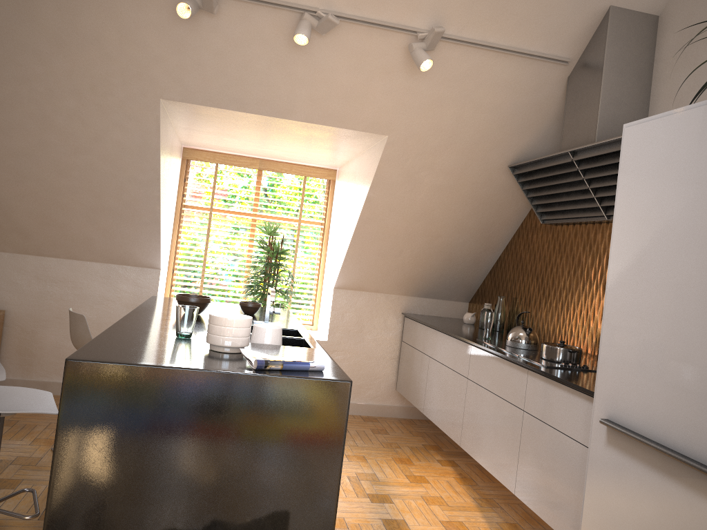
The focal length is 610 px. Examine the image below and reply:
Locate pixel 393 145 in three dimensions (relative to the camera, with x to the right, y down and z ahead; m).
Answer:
(0.27, -0.62, 4.10)

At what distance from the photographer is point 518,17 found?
341 cm

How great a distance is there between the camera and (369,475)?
3.91 metres

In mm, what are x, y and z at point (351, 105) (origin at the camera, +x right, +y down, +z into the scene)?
(-15, -835, 3836)

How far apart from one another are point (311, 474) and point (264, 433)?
0.78 ft

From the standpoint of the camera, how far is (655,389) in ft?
6.54

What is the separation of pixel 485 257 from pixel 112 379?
140 inches

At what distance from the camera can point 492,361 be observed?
3.60 metres

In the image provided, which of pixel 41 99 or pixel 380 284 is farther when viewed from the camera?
pixel 380 284

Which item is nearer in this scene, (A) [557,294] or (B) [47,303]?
(A) [557,294]

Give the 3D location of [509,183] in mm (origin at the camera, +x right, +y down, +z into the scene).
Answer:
(1130, -398, 4419)

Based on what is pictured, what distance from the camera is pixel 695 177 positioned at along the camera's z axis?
1.94 m

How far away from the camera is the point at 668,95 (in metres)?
3.28

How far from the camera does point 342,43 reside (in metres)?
3.50

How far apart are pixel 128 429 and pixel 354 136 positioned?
8.56 feet

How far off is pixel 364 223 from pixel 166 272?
2.05 metres

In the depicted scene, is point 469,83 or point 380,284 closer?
point 469,83

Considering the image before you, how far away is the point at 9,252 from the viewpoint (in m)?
4.80

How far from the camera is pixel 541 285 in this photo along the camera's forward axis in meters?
4.33

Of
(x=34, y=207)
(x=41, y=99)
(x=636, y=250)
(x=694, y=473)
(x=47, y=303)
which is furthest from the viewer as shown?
(x=47, y=303)

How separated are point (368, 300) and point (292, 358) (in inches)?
113

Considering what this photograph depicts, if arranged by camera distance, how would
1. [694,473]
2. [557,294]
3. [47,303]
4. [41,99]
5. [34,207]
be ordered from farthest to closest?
[47,303], [34,207], [557,294], [41,99], [694,473]

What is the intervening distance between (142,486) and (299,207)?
401 centimetres
